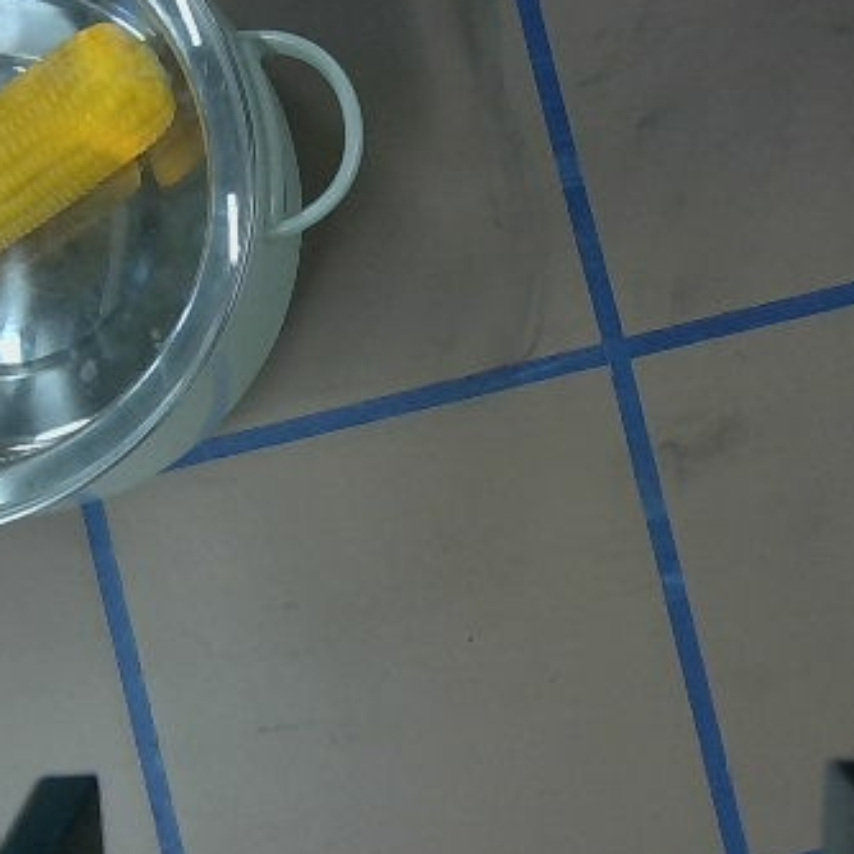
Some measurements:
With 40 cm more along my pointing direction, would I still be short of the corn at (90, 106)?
No

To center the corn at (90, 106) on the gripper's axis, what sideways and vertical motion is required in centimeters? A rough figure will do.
11 cm to the left, 12 cm up

